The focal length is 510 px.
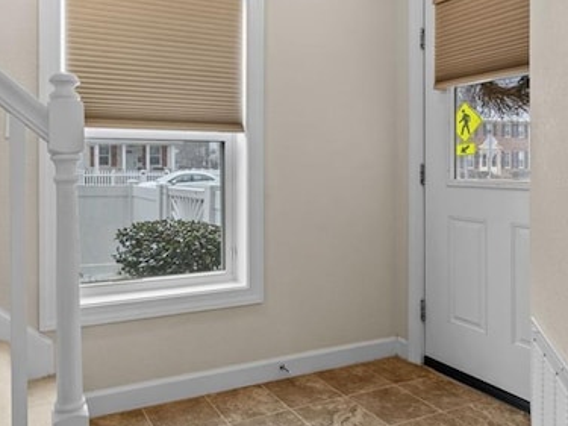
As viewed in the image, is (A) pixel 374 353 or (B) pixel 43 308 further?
(A) pixel 374 353

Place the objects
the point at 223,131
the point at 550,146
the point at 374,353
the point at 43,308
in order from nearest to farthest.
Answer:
the point at 550,146 → the point at 43,308 → the point at 223,131 → the point at 374,353

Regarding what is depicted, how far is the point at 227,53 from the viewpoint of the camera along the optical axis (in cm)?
252

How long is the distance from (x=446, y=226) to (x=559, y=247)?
1662 mm

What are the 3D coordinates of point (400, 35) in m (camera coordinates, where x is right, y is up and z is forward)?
(0.68, 1.05, 3.03)

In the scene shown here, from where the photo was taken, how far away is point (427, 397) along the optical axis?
264 centimetres

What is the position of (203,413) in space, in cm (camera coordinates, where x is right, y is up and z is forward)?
(-38, -91, 238)

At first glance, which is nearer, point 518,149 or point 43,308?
point 43,308

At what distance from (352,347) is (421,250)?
2.25ft

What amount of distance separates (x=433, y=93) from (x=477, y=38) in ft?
1.24

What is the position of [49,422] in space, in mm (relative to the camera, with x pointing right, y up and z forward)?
(-771, -683, 1648)

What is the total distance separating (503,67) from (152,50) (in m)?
1.66

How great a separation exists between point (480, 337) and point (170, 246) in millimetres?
1656

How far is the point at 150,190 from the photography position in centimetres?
248

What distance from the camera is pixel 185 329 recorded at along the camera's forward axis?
8.30 feet

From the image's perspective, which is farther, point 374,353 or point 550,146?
point 374,353

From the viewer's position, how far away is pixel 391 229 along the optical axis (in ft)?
10.4

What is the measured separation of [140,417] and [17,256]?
4.84 ft

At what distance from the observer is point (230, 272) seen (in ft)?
8.98

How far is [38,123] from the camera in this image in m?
1.12

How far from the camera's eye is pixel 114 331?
234 centimetres

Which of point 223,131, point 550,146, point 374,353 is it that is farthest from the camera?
point 374,353

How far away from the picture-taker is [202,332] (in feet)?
8.46
